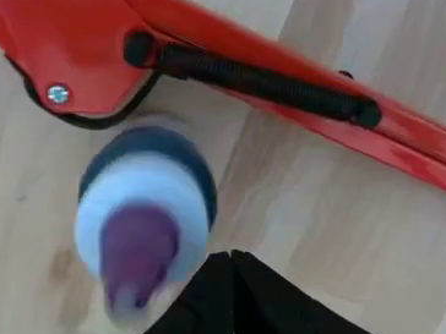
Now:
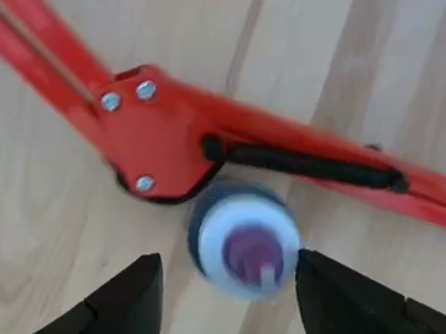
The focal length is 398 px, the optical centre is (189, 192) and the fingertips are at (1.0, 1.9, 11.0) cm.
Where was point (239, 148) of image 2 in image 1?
[175, 54]
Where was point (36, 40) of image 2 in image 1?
out of view
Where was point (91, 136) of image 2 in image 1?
out of view
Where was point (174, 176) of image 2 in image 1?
[96, 88]
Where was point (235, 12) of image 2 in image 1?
out of view
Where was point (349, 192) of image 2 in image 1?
[311, 127]
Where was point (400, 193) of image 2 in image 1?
[368, 130]
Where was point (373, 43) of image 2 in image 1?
out of view
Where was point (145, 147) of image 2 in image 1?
[55, 44]
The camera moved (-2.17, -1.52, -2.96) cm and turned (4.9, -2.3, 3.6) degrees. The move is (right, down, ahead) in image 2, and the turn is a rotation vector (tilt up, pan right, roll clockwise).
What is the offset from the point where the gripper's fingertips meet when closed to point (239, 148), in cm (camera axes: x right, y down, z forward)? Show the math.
Match in image 1: (175, 54)
Lens distortion: small
Without the rotation = (175, 54) rotated by (-4.9, 2.3, -3.6) degrees = (184, 92)
Parallax in y = 92 - 148 = -56 px
Pixels from centre = 92 - 192 = -100 px
Depth = (focal length · move down - pixels from centre · move ahead) / parallax = (398 · (-1.52) - (-100) · (-2.96)) / (-56) = (-604.96 - 296) / (-56) = -900.96 / (-56) = 16.1 cm
Right of the camera = (x - centre x) · depth / focal length = (239 - 189) · 16.1 / 398 = 2.0 cm
Down from the camera = (y - centre y) · depth / focal length = (148 - 192) · 16.1 / 398 = -1.8 cm
Offset = (right, down, depth) - fingertips = (2.0, -1.8, 16.1) - (1.0, 1.9, 11.0) = (1.0, -3.7, 5.1) cm
Between the fingers? no
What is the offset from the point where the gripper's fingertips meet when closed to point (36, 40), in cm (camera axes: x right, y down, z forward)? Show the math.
Match in image 1: out of view, so can't triangulate
Depth ≈ 14.0 cm
Right of the camera = (x - centre x) · depth / focal length = (36 - 189) · 14.0 / 398 = -5.4 cm
Down from the camera = (y - centre y) · depth / focal length = (40 - 192) · 14.0 / 398 = -5.3 cm
Offset = (right, down, depth) - fingertips = (-5.4, -5.3, 14.0) - (1.0, 1.9, 11.0) = (-6.4, -7.2, 3.0) cm
Between the fingers? no
